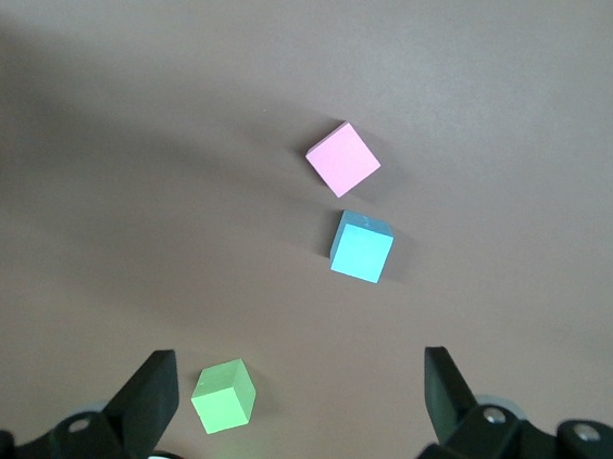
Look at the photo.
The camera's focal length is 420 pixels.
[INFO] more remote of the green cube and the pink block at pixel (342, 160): green cube
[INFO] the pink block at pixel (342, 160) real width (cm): 6
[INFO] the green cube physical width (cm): 8
